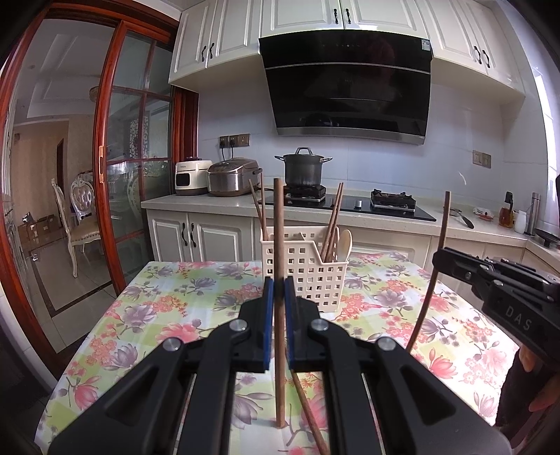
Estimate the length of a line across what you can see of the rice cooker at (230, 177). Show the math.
Real size ~ 30.8 cm
Edge pixels: (207, 179), (258, 175)
Size in the image = sqrt((258 - 207)**2 + (179 - 175)**2) = 51 px
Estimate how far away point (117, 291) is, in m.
1.11
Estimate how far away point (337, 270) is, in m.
0.35
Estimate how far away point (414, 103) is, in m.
0.83
